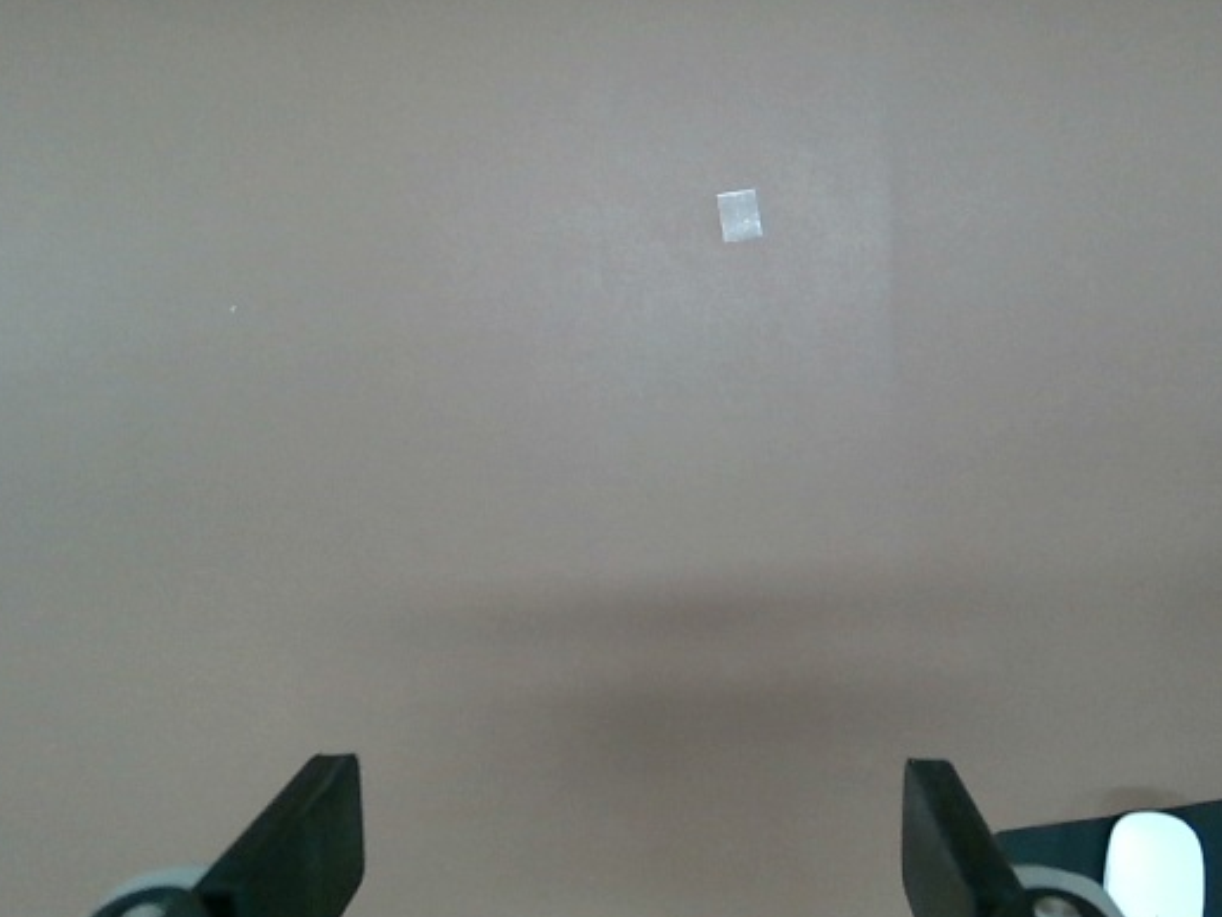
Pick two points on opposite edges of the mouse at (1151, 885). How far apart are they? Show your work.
Physical size ~ 6.1 cm
Endpoints: (1104, 885), (1204, 885)
Apparent size = 1204 - 1104 = 100 px
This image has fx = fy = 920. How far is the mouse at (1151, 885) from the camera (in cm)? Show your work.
Depth = focal length * physical size / apparent size = 920 * 6.1 / 100 = 56.1 cm
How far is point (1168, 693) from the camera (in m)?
0.568
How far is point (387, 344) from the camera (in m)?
0.579
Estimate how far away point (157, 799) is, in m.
0.600
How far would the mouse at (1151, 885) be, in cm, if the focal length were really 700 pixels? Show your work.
Depth = focal length * physical size / apparent size = 700 * 6.1 / 100 = 42.7 cm
